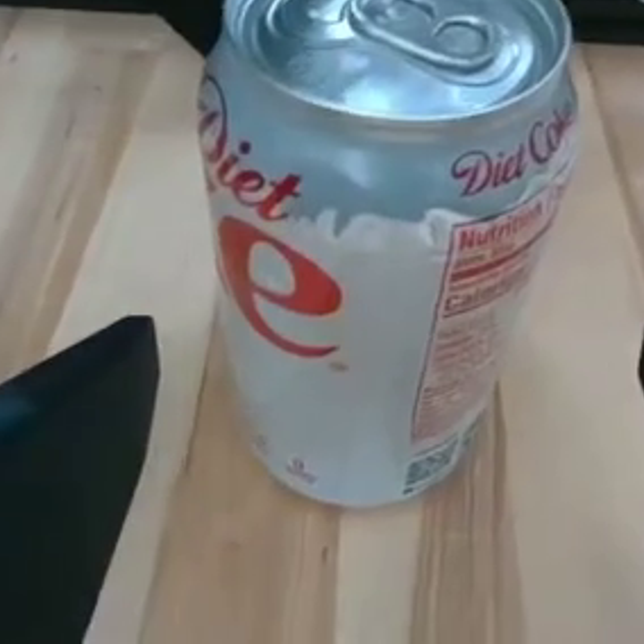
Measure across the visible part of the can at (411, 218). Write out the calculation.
Physical size: about 5.7 cm
Edge pixels: (212, 218), (554, 218)
Apparent size = 554 - 212 = 342 px
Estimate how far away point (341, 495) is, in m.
0.177
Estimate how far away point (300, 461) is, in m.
0.170
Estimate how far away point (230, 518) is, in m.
0.181
